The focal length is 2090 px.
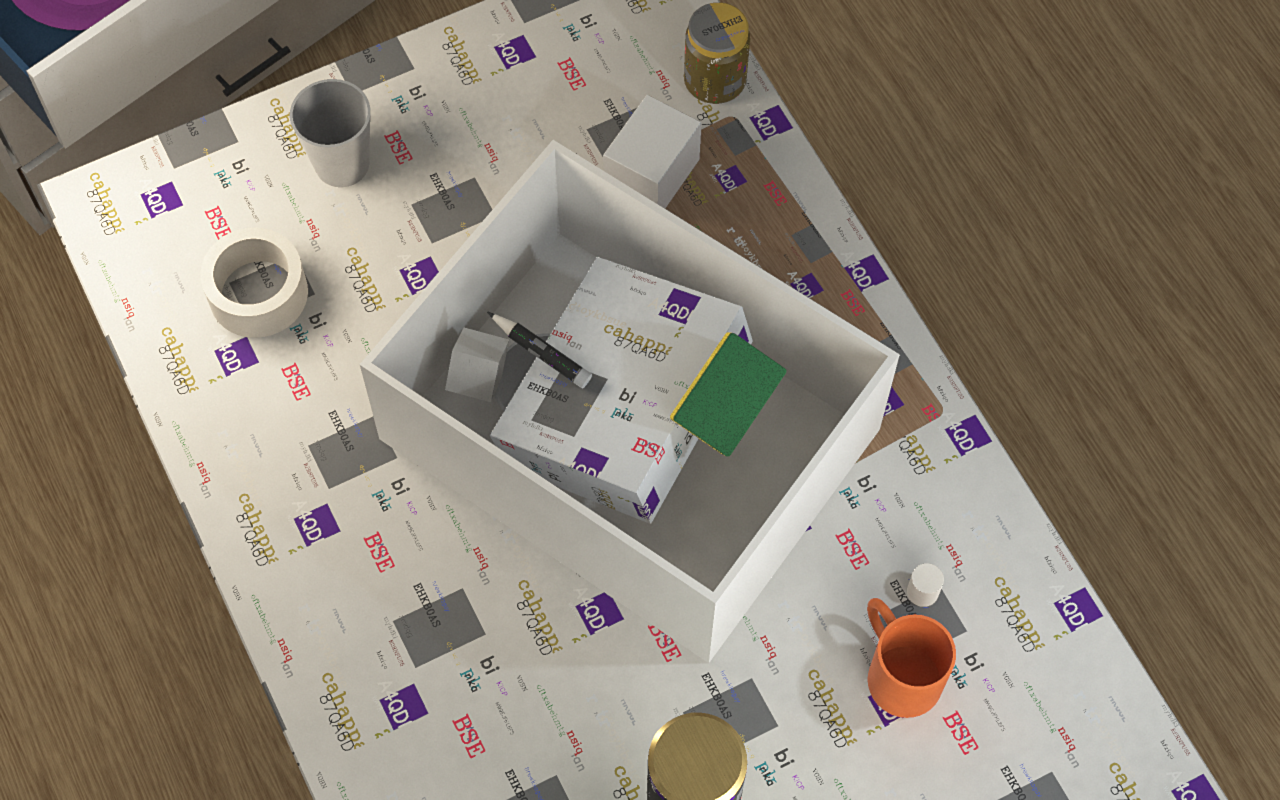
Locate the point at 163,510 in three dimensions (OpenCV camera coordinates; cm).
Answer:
(-63.5, 14.7, 277.7)

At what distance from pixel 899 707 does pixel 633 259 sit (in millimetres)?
525

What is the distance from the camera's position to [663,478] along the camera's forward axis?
1955 millimetres

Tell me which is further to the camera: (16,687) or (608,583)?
(16,687)

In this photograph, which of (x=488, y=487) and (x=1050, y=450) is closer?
(x=488, y=487)

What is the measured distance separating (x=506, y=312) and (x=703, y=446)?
0.25 m

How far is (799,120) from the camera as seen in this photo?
3.04m

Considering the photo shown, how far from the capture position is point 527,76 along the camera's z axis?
2.26m

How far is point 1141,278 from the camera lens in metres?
2.93

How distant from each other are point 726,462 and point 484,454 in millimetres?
280

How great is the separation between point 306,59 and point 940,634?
1.57m

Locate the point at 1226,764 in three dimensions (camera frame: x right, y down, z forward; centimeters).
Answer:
(74.2, 46.1, 263.8)

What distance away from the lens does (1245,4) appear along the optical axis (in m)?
3.13

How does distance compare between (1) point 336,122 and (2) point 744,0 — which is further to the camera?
(2) point 744,0

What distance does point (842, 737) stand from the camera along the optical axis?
1954 millimetres

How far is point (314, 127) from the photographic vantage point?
2.19 m

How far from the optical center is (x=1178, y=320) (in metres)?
2.90
